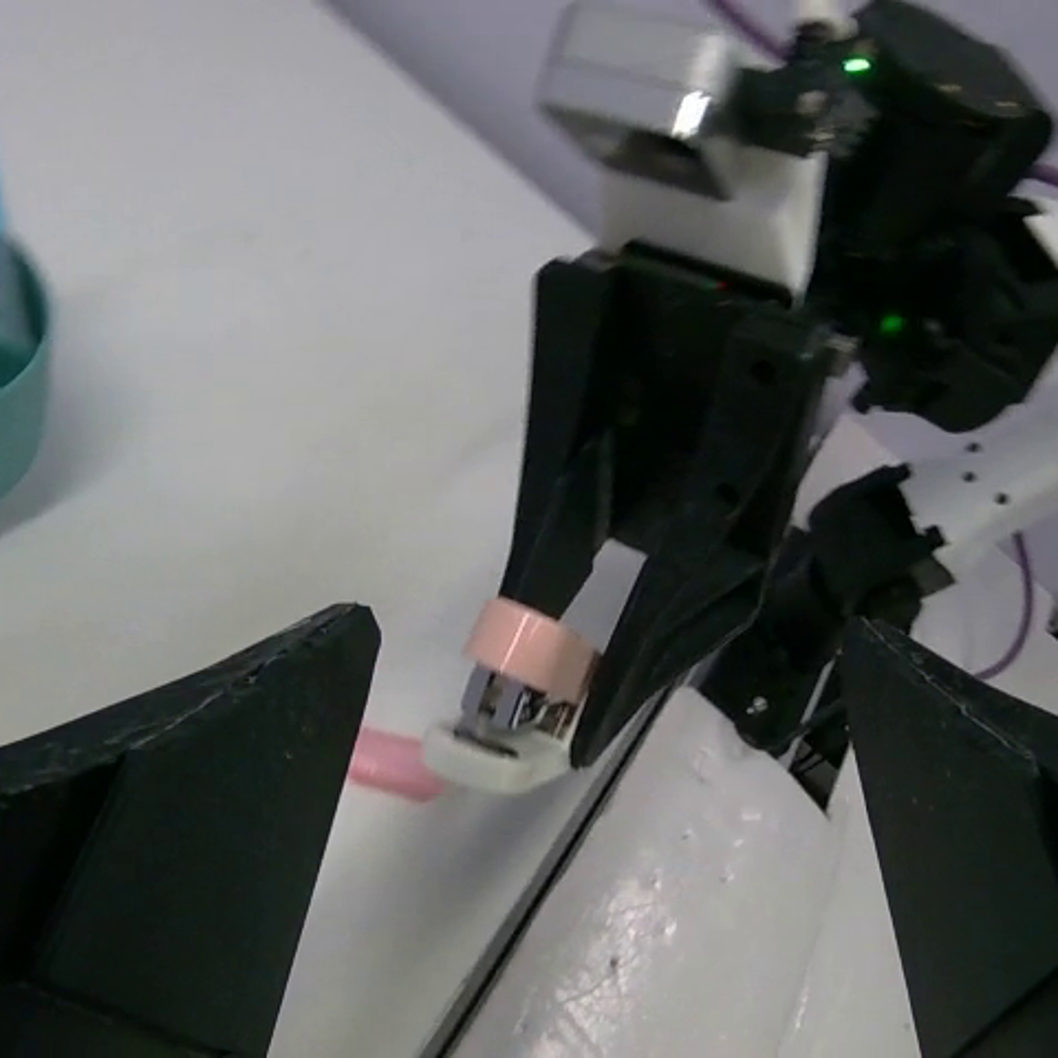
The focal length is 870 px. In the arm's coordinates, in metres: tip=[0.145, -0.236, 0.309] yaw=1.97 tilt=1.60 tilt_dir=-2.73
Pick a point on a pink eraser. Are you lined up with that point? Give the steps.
Pink eraser: pixel (389, 761)
Where the gripper would land if it went straight down: (260, 1002)
Offset right in the image ≈ 0.028 m
Offset up in the image ≈ 0.108 m
Image right, in the arm's axes = (cos(yaw), sin(yaw)) = (cos(1.97), sin(1.97)) = (-0.389, 0.921)
Image up, in the arm's axes = (-sin(yaw), cos(yaw)) = (-0.921, -0.389)
Move = offset right × image right + offset up × image up = 0.028 × (-0.389, 0.921) + 0.108 × (-0.921, -0.389) = (-0.110, -0.016) m
Goal = tip + move = (0.145, -0.236) + (-0.110, -0.016) = (0.035, -0.252) m
Length of the move = √((-0.110)² + (-0.016)²) = 0.111 m
Lined up (within 0.02 m)? 0.111 ≥ 0.02, so no
